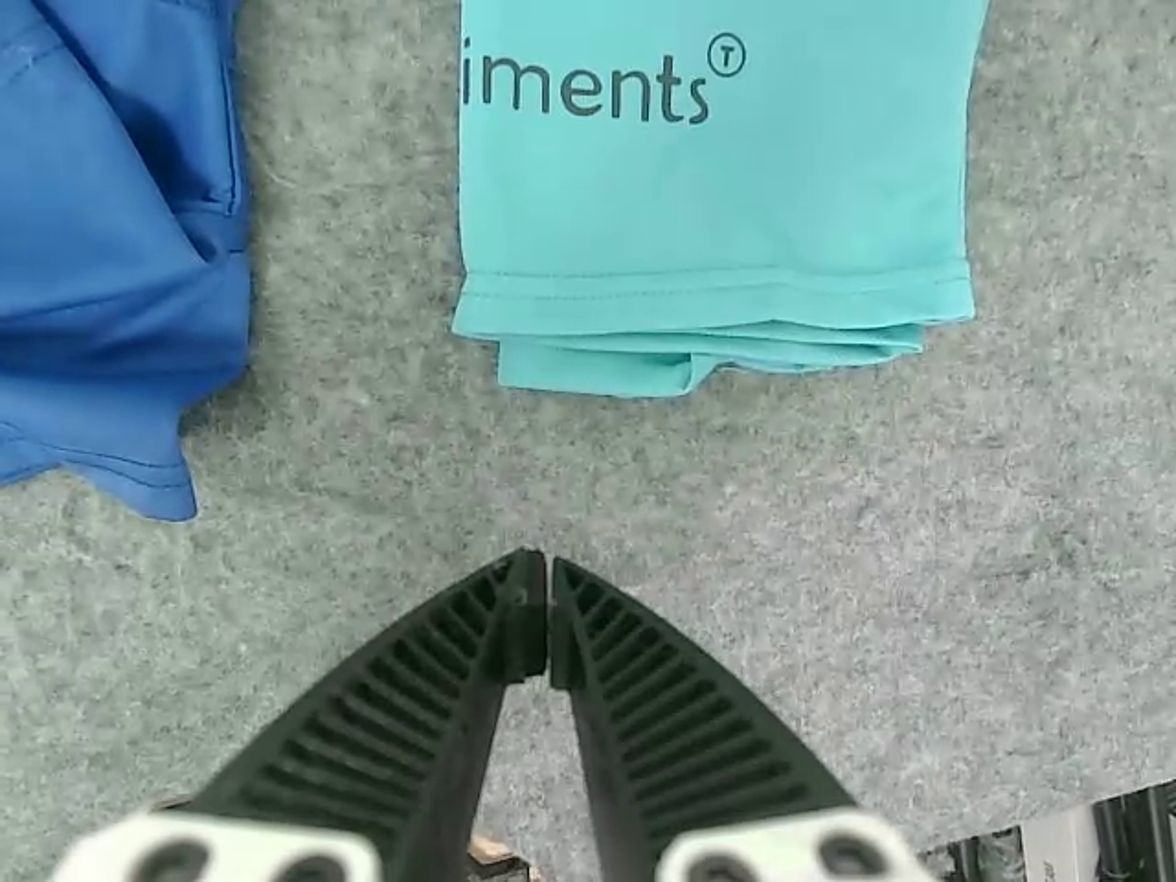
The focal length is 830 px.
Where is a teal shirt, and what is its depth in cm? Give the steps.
Position in the image: (719, 182)
Opposite edges: (458, 199), (965, 199)
Span in the image = 965 − 458 = 507 px
Physical span ≈ 14.8 cm
Depth = focal length × physical span ÷ span in the image = 830 × 14.8 ÷ 507 = 24.2 cm
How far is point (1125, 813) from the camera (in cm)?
100.5
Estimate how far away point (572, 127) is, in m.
0.23
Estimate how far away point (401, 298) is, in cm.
25.0
